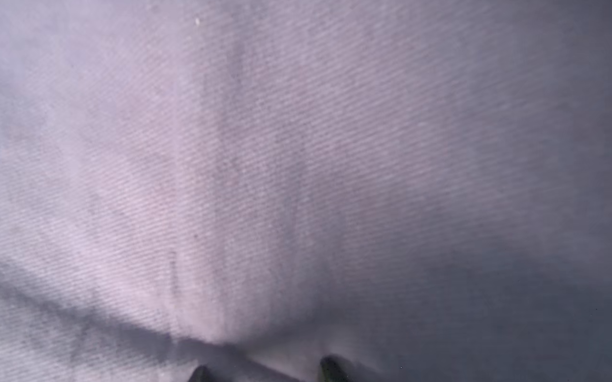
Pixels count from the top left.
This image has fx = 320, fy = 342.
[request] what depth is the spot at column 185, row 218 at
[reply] 84 mm.
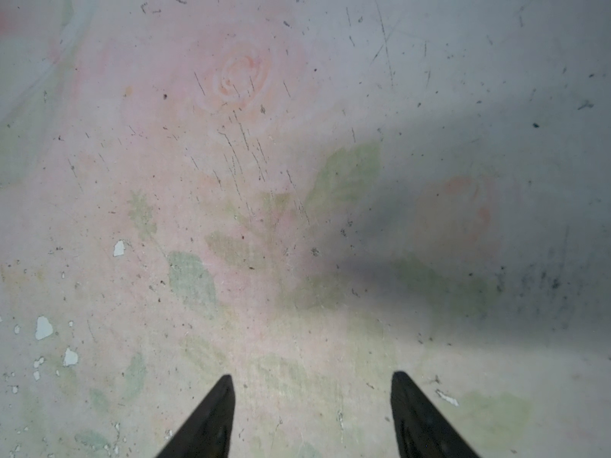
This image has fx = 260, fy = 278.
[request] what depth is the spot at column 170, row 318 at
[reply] 176 mm.
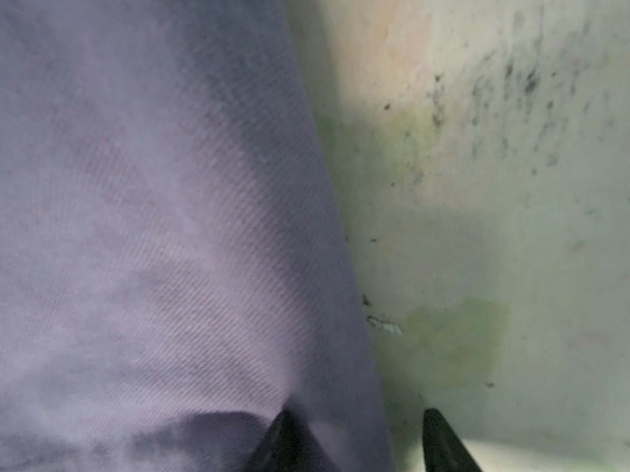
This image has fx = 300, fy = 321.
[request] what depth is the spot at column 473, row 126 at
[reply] 77 mm.
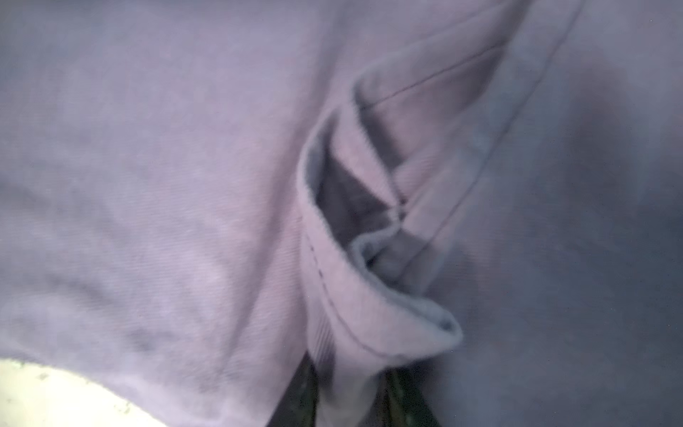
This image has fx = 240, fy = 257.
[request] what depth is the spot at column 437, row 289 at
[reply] 96 mm.
